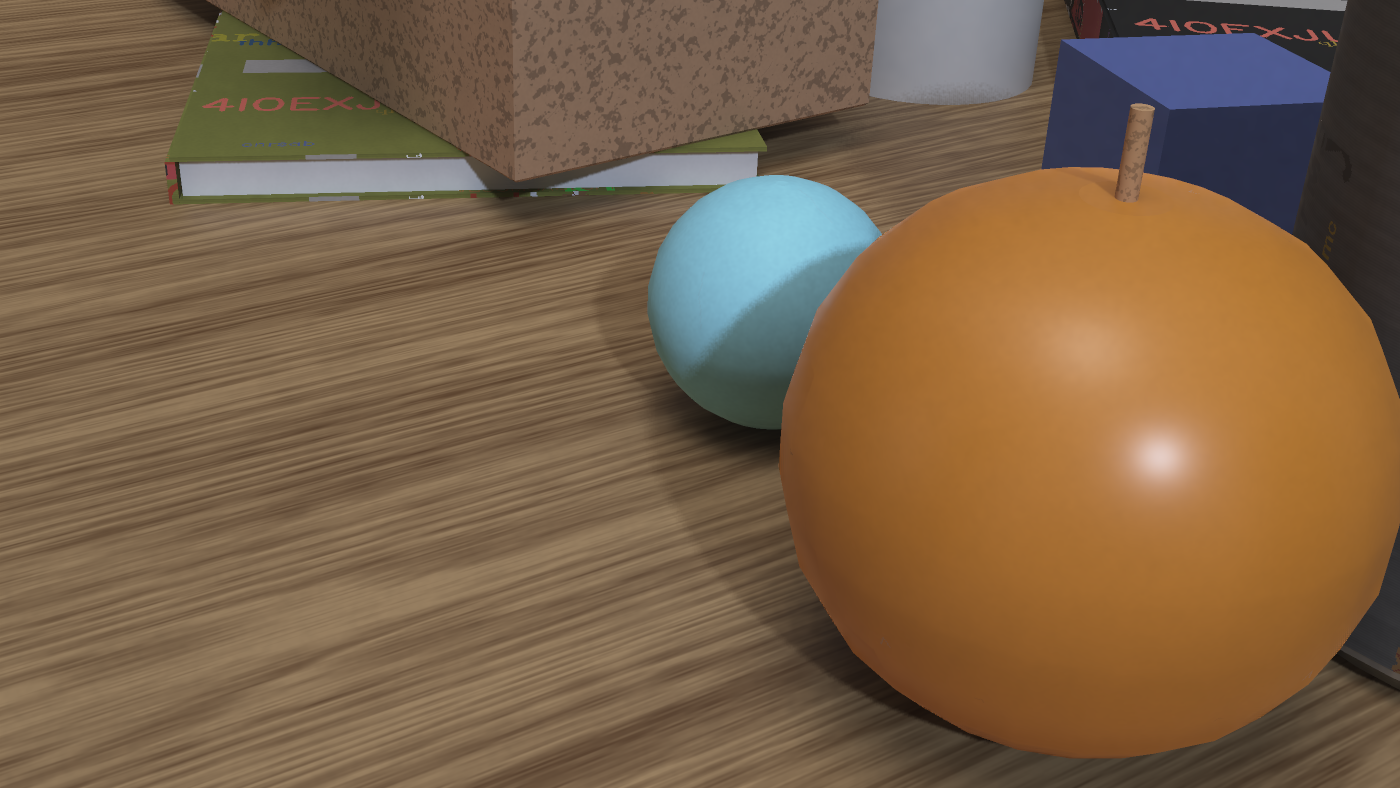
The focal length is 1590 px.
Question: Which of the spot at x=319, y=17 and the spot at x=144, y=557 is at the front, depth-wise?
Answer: It looks like the spot at x=144, y=557 is nearer.

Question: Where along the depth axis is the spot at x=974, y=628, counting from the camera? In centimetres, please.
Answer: The spot at x=974, y=628 sits about 16 centimeters away.

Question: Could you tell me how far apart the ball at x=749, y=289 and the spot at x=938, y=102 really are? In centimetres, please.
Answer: Best guess: 19 centimeters.

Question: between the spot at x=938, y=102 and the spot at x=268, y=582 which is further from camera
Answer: Probably the spot at x=938, y=102.

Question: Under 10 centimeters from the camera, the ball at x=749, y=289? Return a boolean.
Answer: False

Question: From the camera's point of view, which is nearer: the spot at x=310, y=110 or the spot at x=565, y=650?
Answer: The spot at x=565, y=650, by the look of it.

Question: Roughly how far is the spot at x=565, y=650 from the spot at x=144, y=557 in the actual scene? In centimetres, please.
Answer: Close to 6 centimeters.

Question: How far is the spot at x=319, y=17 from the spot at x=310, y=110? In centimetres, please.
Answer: ~3 centimeters

